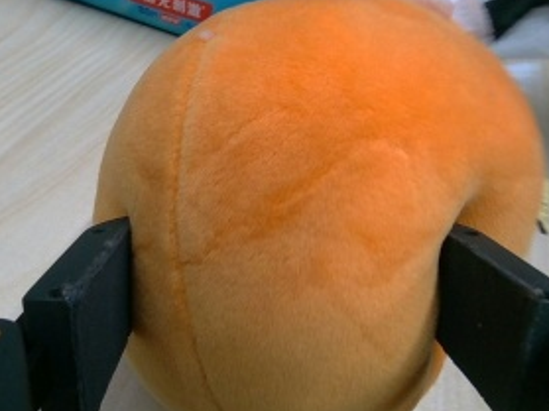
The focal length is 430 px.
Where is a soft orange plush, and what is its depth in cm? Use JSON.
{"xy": [325, 132], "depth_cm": 7.1}
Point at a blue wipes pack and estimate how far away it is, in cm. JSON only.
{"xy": [172, 4], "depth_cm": 25.4}
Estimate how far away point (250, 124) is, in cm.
7.2
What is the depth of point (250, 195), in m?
0.070
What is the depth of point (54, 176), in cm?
18.9
